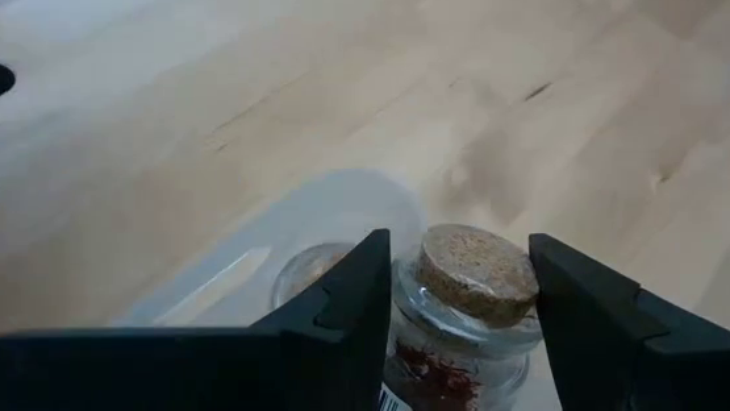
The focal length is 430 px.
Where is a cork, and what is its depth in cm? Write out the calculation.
Location: (475, 272)
Endpoints: (422, 244), (535, 302)
Size in pixels = √((535 - 422)² + (302 - 244)²) = 127 px
Actual size ≈ 2.6 cm
Depth = focal length × actual size / size in pixels = 430 × 2.6 / 127 = 8.8 cm
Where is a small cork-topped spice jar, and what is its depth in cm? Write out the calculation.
Location: (463, 329)
Endpoints: (393, 313), (538, 326)
Size in pixels = √((538 - 393)² + (326 - 313)²) = 146 px
Actual size ≈ 3.2 cm
Depth = focal length × actual size / size in pixels = 430 × 3.2 / 146 = 9.4 cm
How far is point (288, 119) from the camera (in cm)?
23.1
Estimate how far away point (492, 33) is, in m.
0.275
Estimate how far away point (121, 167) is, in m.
0.209
